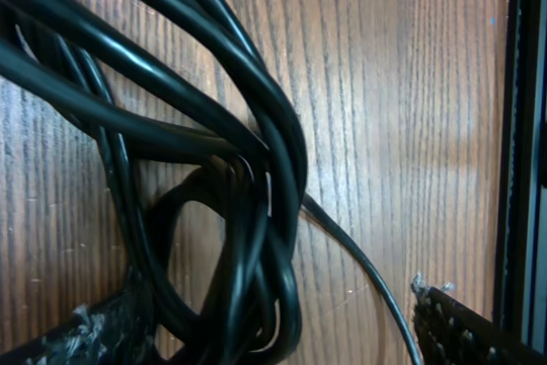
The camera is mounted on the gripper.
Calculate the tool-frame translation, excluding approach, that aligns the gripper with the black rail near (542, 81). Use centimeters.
You'd go 16cm right and 4cm up.
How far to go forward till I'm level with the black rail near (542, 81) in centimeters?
That'd be 14cm.
